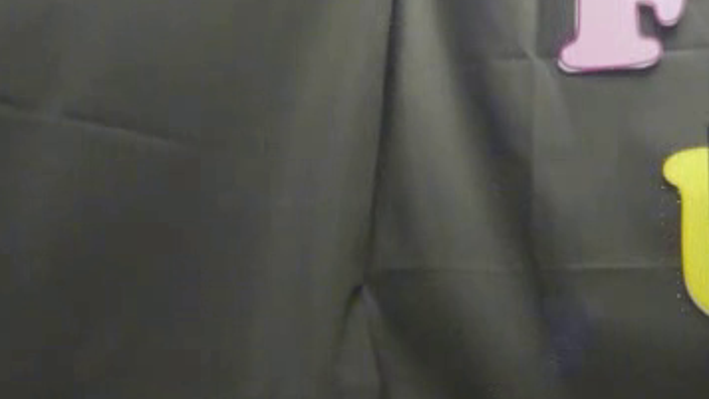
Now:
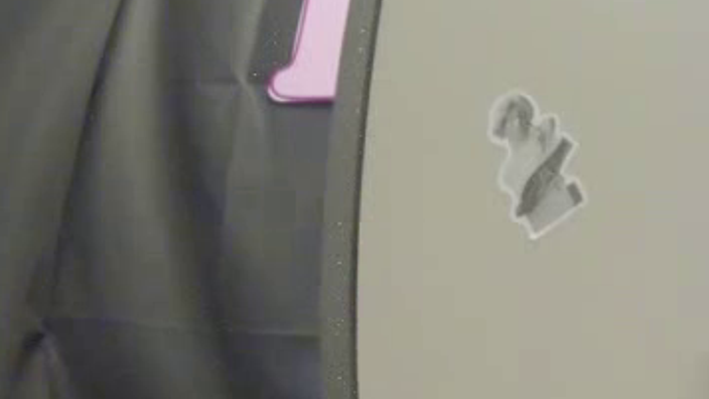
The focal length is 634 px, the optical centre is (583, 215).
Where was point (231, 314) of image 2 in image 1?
[546, 256]
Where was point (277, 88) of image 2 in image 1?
[566, 60]
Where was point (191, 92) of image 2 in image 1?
[484, 67]
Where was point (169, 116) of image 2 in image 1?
[468, 90]
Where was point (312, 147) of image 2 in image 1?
[606, 109]
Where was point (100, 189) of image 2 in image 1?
[408, 156]
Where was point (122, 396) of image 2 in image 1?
[438, 332]
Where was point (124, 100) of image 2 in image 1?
[418, 78]
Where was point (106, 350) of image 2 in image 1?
[423, 294]
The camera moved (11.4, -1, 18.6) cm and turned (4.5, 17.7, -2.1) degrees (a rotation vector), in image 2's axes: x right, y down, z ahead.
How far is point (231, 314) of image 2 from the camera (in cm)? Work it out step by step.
Same point in image 1: (546, 256)
Lens distortion: too large to triangulate
Depth by eye ≈ 78.8 cm
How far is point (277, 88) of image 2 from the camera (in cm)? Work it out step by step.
Same point in image 1: (566, 60)
Lens distortion: too large to triangulate
Depth by eye ≈ 88.5 cm
